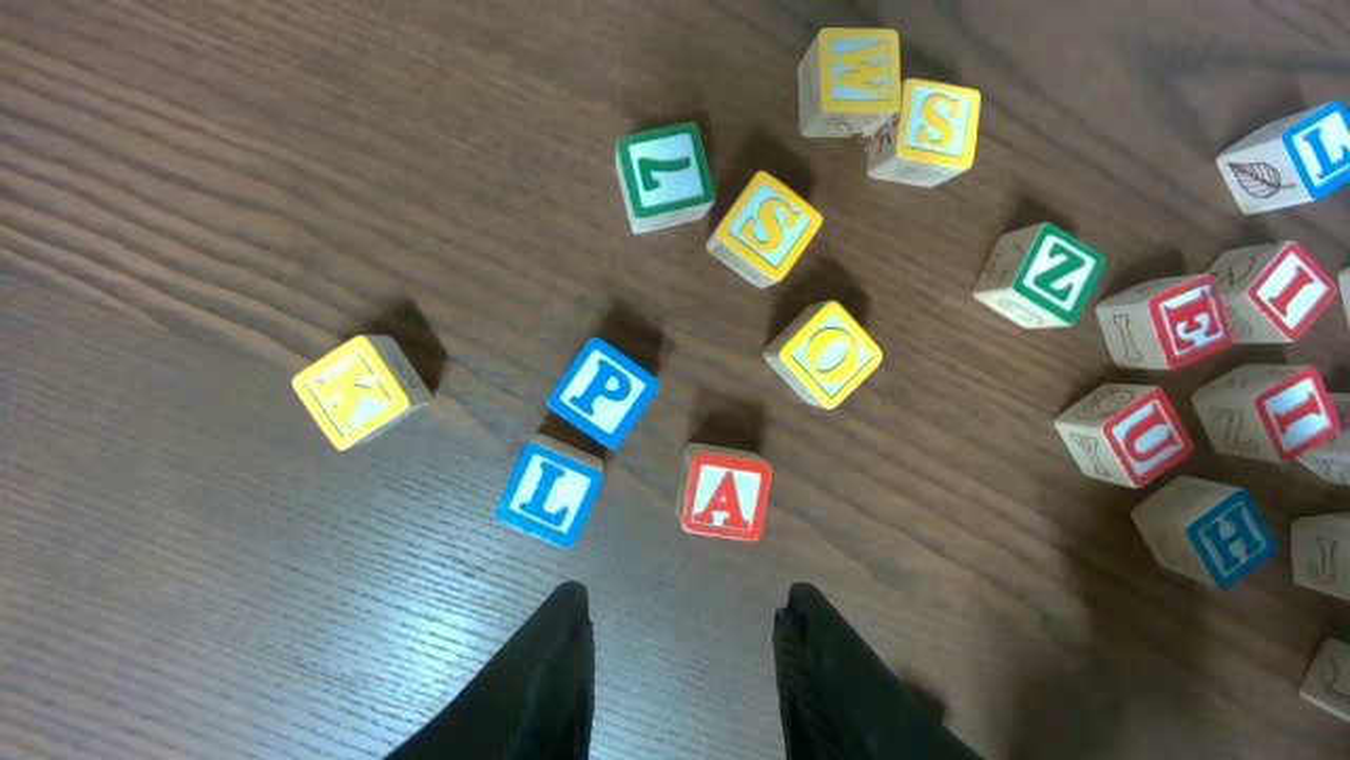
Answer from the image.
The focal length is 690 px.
A gripper closing on the block at [359, 389] needs an opening of about 36 mm.
A straight line from the block at [359, 389] to the yellow-faced cube at [770, 222] would be 155 mm long.
Looking through the camera, the block at [359, 389] is about 235 mm away.
Seen from the camera, the yellow-faced cube at [770, 222] lies at a depth of 246 mm.
